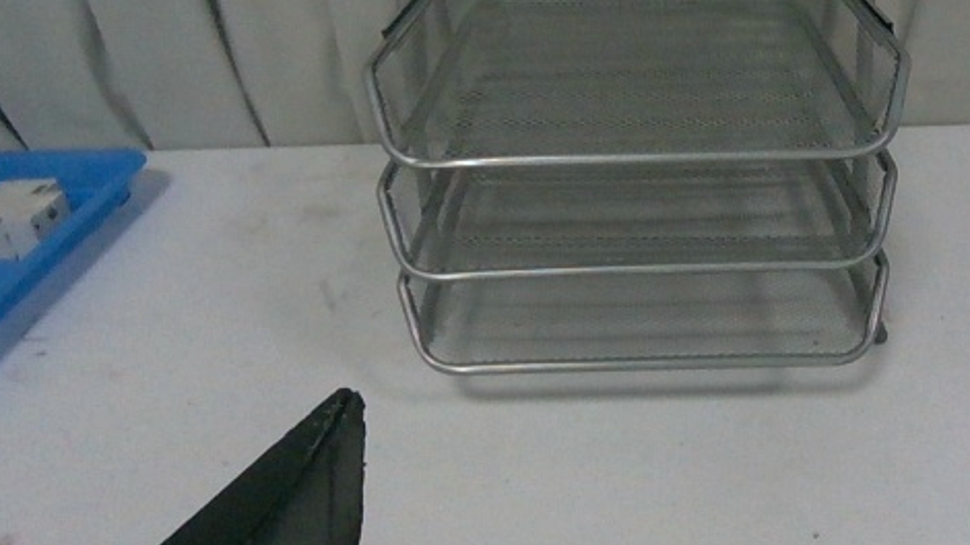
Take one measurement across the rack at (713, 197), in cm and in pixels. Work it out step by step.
Physical size: about 24.5 cm
Edges: (377, 117), (901, 103)
Size in pixels = sqrt((901 - 377)^2 + (117 - 103)^2) = 524 px
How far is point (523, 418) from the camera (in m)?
0.461
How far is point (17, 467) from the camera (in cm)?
43.6
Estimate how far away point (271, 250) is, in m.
0.607
